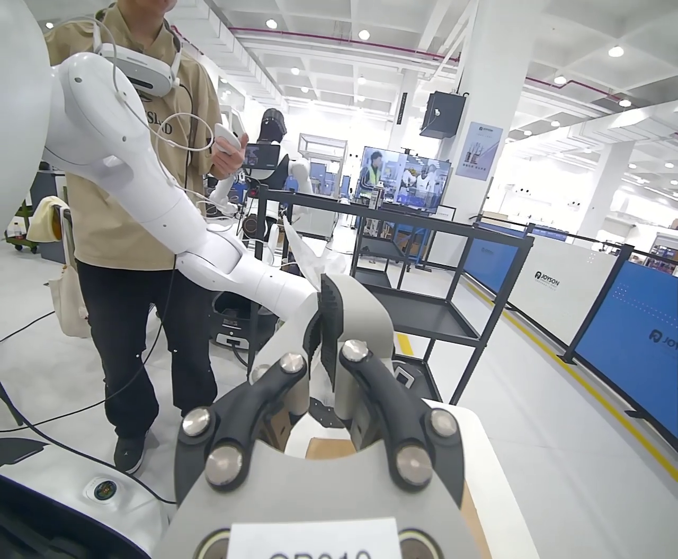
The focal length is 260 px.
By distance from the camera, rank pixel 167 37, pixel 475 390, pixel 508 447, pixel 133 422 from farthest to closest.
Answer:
pixel 475 390, pixel 508 447, pixel 133 422, pixel 167 37

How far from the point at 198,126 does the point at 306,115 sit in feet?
20.26

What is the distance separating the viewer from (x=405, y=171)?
10.076 ft

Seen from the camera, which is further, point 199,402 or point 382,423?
point 199,402

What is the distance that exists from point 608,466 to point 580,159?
563.7 cm

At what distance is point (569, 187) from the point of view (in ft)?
14.57

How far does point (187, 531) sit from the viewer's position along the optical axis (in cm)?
5.2

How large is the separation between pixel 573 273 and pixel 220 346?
10.798ft

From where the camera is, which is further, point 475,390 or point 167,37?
point 475,390

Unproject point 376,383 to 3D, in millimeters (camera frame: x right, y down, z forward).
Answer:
(13, 29, 79)

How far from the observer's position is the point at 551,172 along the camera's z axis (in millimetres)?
4523

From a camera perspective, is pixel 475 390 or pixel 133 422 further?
pixel 475 390

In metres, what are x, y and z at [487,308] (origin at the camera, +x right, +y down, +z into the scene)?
(1.856, 0.249, 3.030)

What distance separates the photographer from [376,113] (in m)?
5.41

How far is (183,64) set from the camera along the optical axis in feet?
2.11

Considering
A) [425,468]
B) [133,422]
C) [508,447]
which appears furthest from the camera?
[508,447]

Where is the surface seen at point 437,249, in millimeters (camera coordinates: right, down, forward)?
(1573, -560, 3804)

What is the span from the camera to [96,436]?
3.247ft

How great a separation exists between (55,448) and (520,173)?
21.269ft

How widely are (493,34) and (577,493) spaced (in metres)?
4.53

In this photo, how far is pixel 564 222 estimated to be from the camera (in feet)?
14.76

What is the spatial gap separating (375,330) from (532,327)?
3658 millimetres

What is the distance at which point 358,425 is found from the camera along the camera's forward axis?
0.285 ft
